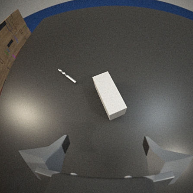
For the TCP to aim directly at the block, the required in-plane correction is 0.3 centimetres to the right and 2.6 centimetres up.
Taken left-right from the claw, the drill bit is located 9.2 centimetres to the left.
In gripper coordinates, the vertical delta from the gripper's pointing axis to the drill bit is 5.1 centimetres up.
The remaining forward travel before the fingers are even with the block is 7.7 centimetres.
